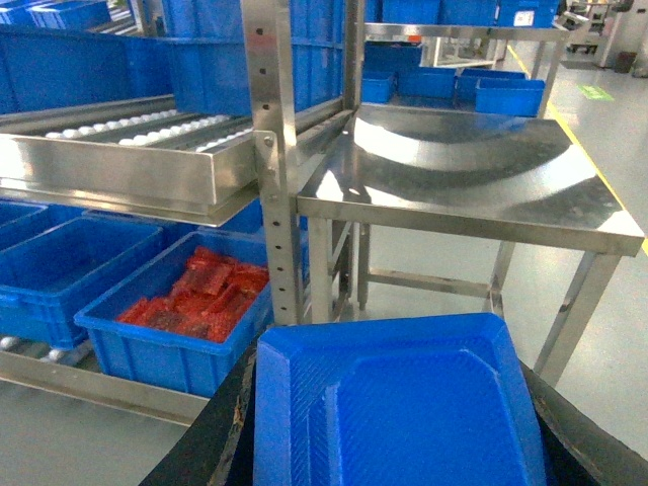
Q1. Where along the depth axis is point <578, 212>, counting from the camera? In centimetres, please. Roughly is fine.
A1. 68 centimetres

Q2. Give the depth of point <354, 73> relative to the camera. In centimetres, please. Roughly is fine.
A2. 117 centimetres

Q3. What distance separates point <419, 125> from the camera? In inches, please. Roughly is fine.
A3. 43 inches

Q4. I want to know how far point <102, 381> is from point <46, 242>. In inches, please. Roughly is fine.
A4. 22 inches

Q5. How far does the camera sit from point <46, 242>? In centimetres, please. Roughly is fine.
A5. 122 centimetres

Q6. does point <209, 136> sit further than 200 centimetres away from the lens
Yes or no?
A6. no

